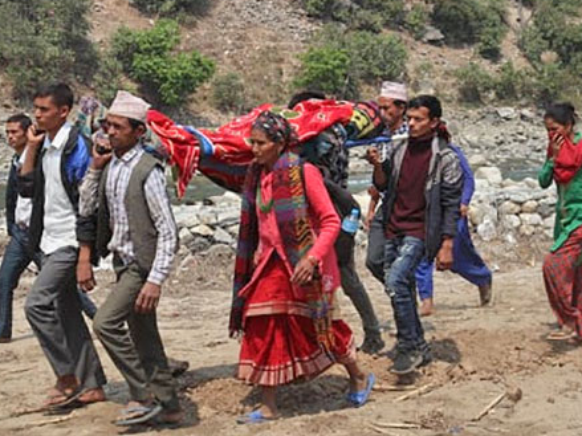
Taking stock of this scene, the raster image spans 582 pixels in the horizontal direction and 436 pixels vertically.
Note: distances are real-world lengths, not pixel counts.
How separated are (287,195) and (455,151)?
137cm

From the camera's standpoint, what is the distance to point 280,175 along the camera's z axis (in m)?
4.65

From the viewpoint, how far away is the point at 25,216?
20.2 feet

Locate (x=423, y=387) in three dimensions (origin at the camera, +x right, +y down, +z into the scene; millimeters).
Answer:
(662, 856, 5284)

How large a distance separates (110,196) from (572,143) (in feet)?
9.93

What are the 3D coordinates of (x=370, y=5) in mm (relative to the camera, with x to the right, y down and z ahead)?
(2767, -7425, 35698)

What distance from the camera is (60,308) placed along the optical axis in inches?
203

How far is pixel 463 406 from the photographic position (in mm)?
5028

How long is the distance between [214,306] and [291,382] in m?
3.08

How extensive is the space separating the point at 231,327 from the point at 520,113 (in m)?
28.5

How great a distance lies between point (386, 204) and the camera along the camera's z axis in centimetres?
583

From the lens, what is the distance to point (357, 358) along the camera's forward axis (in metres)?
5.75

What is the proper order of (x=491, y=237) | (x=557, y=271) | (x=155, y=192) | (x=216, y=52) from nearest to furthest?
1. (x=155, y=192)
2. (x=557, y=271)
3. (x=491, y=237)
4. (x=216, y=52)

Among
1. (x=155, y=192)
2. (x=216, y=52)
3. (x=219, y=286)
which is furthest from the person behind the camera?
(x=216, y=52)

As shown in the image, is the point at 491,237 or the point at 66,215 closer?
the point at 66,215

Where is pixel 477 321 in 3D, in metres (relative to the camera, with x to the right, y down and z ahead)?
(1.25, 0.69, 7.07)

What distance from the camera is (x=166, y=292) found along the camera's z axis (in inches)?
326

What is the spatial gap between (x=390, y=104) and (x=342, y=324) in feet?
4.66

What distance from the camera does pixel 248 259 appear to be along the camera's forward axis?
15.9 ft

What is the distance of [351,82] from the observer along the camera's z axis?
31.6 metres

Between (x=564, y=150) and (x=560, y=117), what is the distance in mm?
206

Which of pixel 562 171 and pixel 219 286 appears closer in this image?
pixel 562 171
